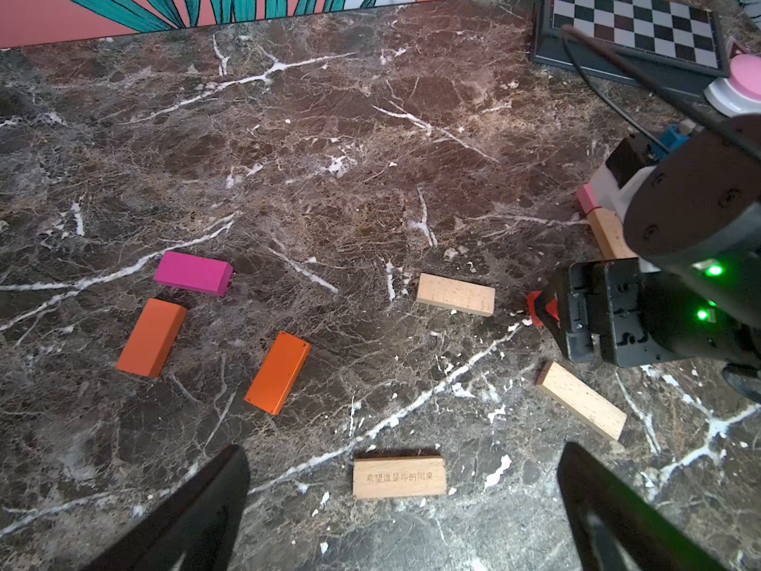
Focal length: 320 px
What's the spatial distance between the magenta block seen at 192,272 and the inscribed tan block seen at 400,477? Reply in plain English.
roughly 25.1cm

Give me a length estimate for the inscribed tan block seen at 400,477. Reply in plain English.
My estimate is 7.4cm.

